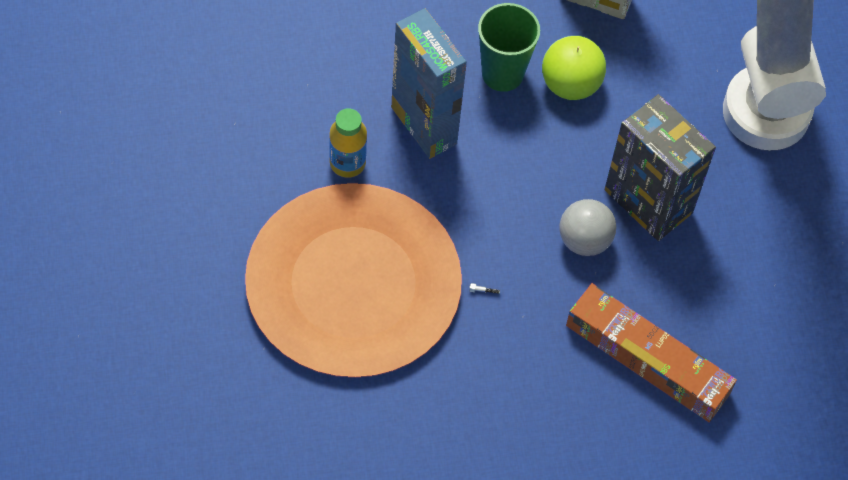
measured distance the plate @ (353, 280) to the cup @ (506, 44) (meters) = 0.37
depth at the cup @ (506, 44) (meters) = 2.40
depth of the ball @ (587, 227) (meters) = 2.24
camera depth of the box @ (658, 167) (meters) = 2.20
viewer distance to the plate @ (353, 280) (meters) = 2.26
the point at (653, 371) z distance from camera (meters) = 2.20
